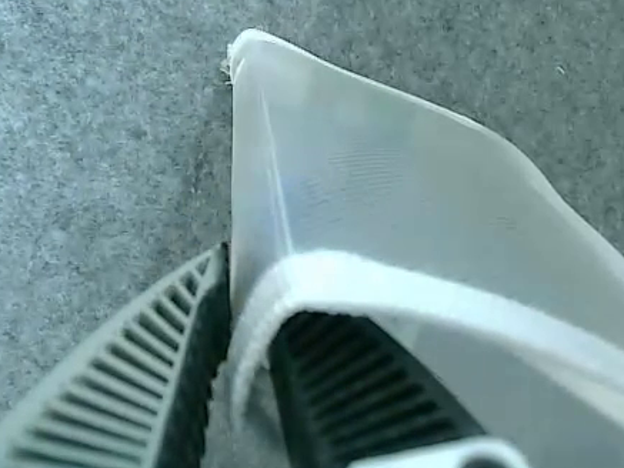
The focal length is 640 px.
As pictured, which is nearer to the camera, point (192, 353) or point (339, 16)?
point (192, 353)

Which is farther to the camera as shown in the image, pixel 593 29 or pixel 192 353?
pixel 593 29

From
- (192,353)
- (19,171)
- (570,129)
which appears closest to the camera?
(192,353)

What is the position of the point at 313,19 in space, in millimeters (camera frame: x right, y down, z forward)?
(1, -91, 269)

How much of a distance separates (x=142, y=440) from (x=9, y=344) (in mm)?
185

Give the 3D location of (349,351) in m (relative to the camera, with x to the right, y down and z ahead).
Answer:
(0.006, 0.018, 0.101)

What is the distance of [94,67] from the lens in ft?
0.81

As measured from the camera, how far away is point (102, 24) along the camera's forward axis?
248 millimetres

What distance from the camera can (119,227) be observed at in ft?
0.83

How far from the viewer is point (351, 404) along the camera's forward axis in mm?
92

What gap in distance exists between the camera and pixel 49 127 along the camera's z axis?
0.24 metres

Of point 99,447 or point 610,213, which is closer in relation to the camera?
point 99,447

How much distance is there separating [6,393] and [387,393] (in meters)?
0.20

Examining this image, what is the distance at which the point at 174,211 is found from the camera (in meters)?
0.26

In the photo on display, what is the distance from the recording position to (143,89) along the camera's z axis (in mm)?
253

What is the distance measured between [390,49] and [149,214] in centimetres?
12.5

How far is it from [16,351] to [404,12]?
211 millimetres

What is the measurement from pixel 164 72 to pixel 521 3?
0.541 ft

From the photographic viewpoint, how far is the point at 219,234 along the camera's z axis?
263 mm

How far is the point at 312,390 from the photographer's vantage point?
0.10 metres

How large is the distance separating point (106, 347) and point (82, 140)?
0.546 feet

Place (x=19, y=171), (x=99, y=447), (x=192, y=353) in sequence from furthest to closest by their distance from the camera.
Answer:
(x=19, y=171)
(x=192, y=353)
(x=99, y=447)

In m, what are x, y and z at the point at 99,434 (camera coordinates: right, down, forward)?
(-0.028, 0.026, 0.086)
